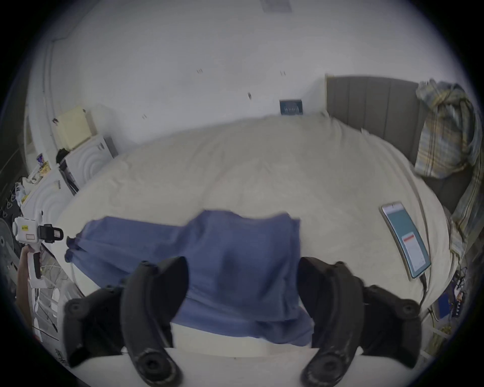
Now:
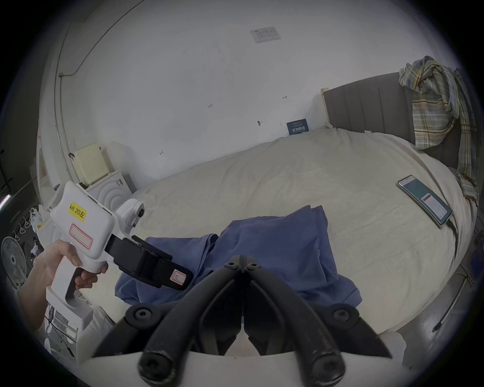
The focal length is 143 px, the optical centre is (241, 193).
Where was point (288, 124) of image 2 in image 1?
[281, 102]
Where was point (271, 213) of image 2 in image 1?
[226, 210]
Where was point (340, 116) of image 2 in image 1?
[338, 105]
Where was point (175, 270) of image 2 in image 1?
moved
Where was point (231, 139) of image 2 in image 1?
[217, 109]
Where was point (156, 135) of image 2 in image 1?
[140, 98]
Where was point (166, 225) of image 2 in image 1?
[130, 203]
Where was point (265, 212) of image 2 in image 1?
[220, 207]
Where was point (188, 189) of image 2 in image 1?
[160, 162]
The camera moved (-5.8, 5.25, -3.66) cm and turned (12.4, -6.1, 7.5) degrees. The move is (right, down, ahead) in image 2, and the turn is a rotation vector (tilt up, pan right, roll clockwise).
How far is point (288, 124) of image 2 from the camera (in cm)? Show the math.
Same point in image 1: (281, 102)
Lens distortion: too large to triangulate
Estimated depth ≈ 105.3 cm
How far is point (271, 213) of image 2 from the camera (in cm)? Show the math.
Same point in image 1: (226, 210)
Lens distortion: small
Corrected for the turn = (226, 210) rotated by (-12.4, 6.1, -7.5) degrees = (245, 243)
Disparity in y = 243 - 213 = 30 px
Pixels from centre = 243 - 193 = 50 px
Depth = (focal length × move down - pixels from centre × move ahead) / disparity = (143 × 5.25 - 50 × (-3.66)) / 30 = (750.75 - (-183)) / 30 = 933.75 / 30 = 31.1 cm
